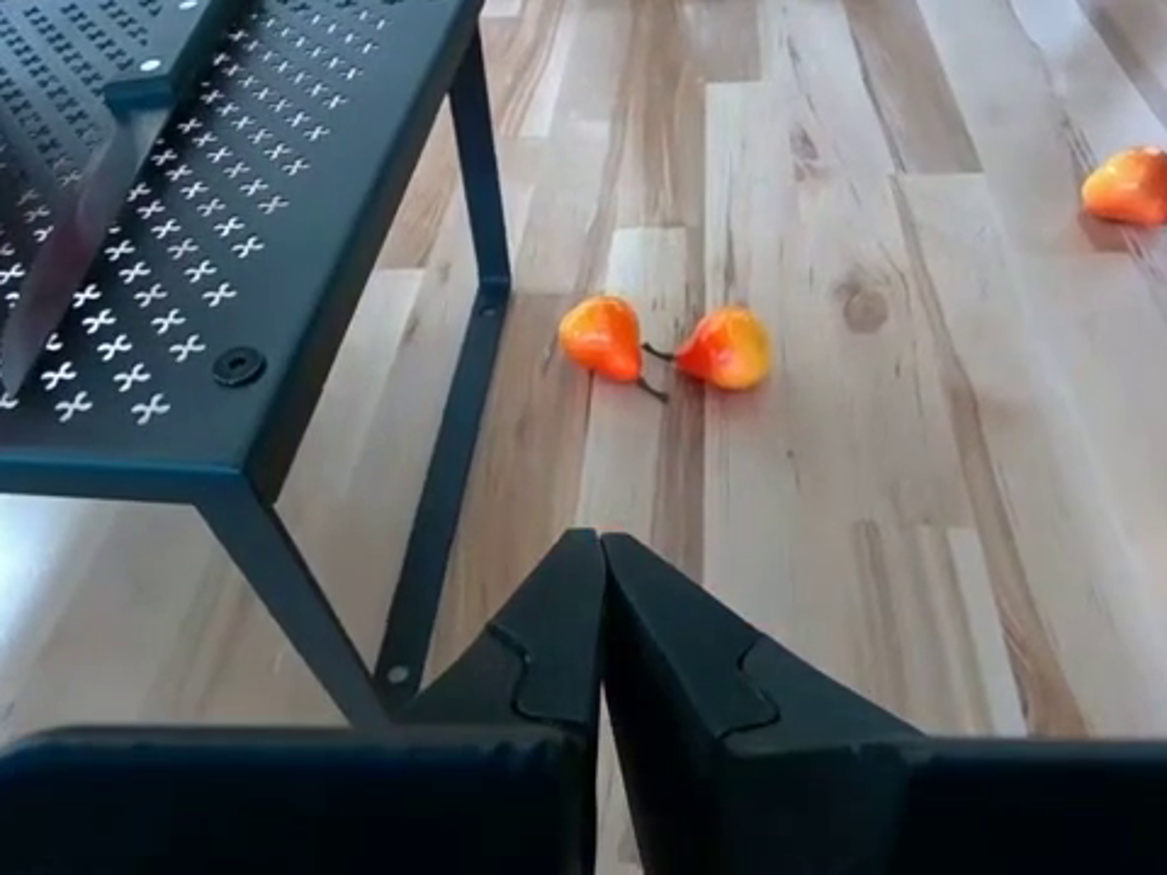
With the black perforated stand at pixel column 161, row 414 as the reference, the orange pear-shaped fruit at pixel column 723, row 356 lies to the right in the picture.
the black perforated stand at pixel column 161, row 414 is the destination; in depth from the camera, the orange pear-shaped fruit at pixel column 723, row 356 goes closer
